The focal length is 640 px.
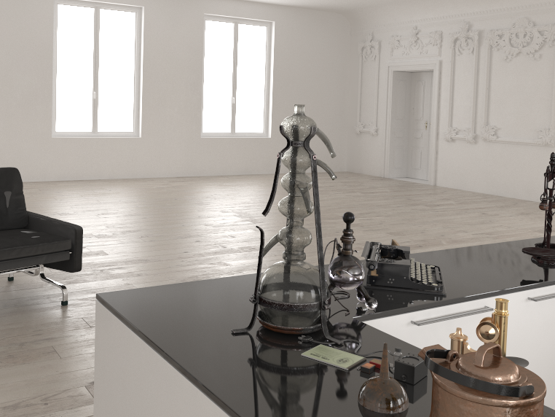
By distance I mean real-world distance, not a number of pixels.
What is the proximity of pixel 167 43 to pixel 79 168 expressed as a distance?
3.10m

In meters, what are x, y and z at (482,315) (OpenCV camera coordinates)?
(0.74, 0.38, 2.40)

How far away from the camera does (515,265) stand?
9.29ft

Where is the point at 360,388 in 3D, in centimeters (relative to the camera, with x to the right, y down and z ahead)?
(18, 40, 149)

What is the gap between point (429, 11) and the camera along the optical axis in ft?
43.3

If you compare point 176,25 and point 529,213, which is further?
point 176,25

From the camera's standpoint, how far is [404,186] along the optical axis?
13243 millimetres

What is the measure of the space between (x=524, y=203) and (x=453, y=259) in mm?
9214

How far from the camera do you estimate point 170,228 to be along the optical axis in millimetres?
7918

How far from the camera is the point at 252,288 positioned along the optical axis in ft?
7.62

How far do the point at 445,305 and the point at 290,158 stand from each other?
0.86 meters

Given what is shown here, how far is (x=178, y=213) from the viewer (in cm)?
897

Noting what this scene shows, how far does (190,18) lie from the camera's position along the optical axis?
1303 centimetres

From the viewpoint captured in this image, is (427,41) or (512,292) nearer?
(512,292)

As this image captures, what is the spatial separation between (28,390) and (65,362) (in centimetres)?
38

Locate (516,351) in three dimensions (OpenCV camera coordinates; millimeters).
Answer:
(901, 532, 2541)

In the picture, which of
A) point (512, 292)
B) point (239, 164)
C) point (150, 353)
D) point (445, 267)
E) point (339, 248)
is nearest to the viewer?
point (150, 353)

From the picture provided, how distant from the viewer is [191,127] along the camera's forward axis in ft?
44.1

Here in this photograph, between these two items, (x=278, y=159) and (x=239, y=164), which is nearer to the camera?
(x=278, y=159)

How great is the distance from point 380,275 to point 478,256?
2.58 ft

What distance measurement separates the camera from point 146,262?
6.24m

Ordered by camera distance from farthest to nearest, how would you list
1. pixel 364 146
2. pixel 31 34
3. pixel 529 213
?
pixel 364 146, pixel 31 34, pixel 529 213

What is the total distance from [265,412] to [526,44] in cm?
1149
